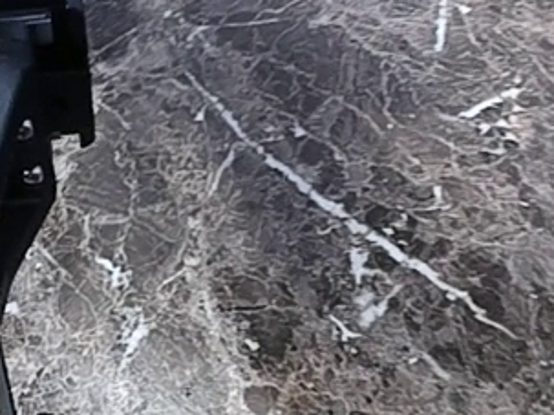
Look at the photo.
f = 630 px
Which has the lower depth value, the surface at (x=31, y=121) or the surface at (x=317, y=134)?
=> surface at (x=31, y=121)
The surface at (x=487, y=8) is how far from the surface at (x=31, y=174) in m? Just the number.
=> 0.317
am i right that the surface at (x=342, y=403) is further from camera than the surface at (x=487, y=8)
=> no
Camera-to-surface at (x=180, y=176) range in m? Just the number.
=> 0.379
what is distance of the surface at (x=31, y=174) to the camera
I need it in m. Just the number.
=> 0.179
